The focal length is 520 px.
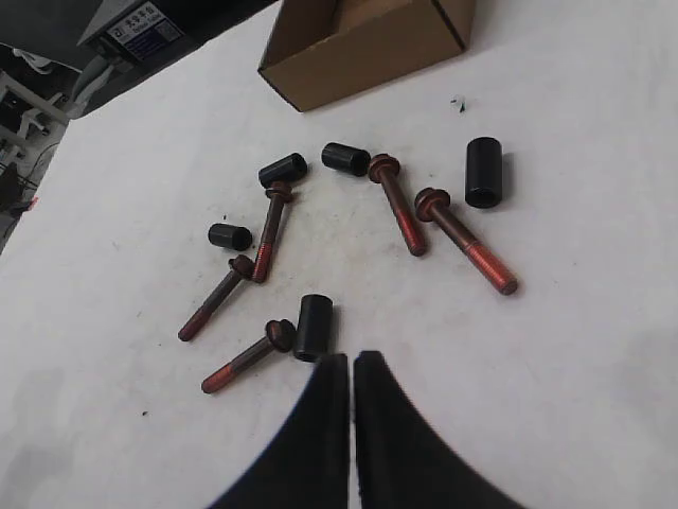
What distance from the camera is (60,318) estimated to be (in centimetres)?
52.6

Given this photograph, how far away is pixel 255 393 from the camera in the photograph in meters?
0.30

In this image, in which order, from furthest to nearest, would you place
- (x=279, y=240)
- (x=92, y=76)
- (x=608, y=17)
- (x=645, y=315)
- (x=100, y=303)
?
1. (x=92, y=76)
2. (x=100, y=303)
3. (x=279, y=240)
4. (x=608, y=17)
5. (x=645, y=315)

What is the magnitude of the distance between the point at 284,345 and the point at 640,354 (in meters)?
0.18

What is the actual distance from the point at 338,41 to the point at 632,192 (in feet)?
0.71

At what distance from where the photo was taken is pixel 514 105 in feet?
0.92

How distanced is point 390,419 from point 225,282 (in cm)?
28.9

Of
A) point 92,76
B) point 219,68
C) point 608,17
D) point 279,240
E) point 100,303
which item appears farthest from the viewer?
point 92,76

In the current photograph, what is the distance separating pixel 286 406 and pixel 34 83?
181.28 inches

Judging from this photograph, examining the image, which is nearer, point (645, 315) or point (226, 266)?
point (645, 315)

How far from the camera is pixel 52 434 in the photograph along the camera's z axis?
1.399ft

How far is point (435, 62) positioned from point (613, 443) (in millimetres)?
254

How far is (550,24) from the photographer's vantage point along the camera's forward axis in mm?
290

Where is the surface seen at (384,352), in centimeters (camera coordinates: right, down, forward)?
(2.0, 5.7, 25.7)

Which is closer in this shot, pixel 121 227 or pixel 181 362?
pixel 181 362

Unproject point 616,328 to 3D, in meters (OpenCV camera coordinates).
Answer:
(0.101, 0.034, 0.195)

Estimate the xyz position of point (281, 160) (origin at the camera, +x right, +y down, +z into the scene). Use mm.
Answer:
(-45, -55, 380)

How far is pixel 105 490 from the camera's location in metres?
0.35

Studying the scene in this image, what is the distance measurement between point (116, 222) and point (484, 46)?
1.376 ft

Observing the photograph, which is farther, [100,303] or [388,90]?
[100,303]

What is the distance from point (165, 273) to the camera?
0.44 meters

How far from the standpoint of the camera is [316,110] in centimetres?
40.9

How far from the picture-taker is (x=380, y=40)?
34.6 centimetres
